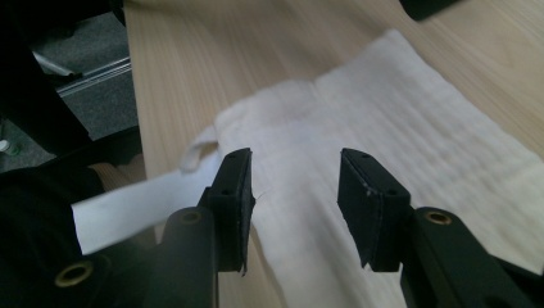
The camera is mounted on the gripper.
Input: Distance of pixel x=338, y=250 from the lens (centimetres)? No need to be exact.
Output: 14 cm
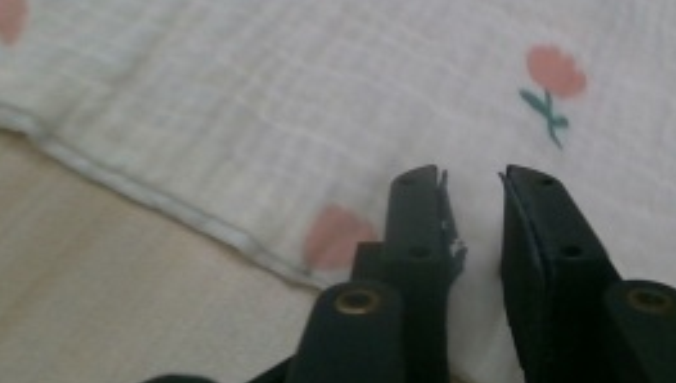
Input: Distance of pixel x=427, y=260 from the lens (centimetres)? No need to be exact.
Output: 7 cm
